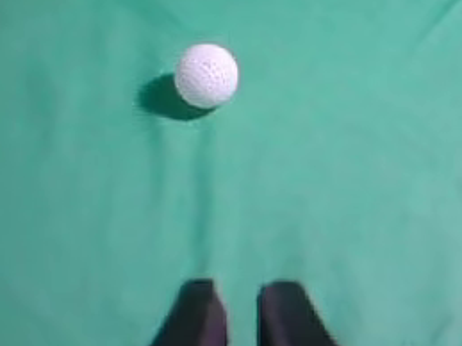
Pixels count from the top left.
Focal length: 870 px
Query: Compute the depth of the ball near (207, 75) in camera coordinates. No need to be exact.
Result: It's 52 centimeters away.
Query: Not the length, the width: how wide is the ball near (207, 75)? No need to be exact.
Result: It measures about 4 centimeters.
